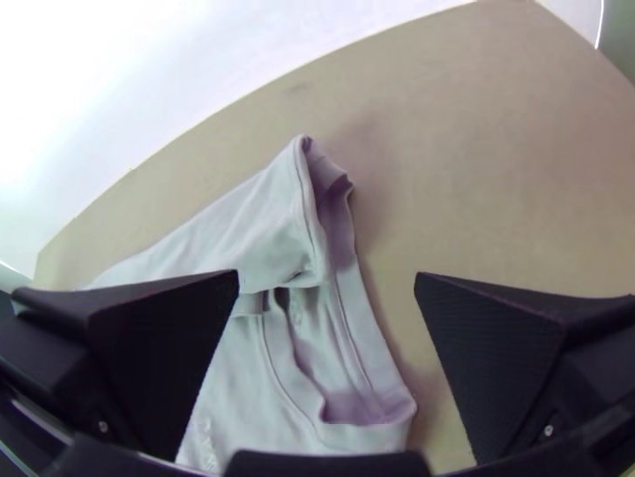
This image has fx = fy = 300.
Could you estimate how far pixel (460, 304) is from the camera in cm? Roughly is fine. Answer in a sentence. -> In this image, the depth of pixel (460, 304) is roughly 8 cm.
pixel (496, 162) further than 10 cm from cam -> Yes
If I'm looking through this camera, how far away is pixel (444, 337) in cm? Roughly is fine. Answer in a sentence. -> Relative to the camera, pixel (444, 337) sits at a depth of 9 cm.
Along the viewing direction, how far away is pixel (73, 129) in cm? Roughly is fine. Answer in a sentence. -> Seen from the camera, pixel (73, 129) lies at a depth of 34 cm.
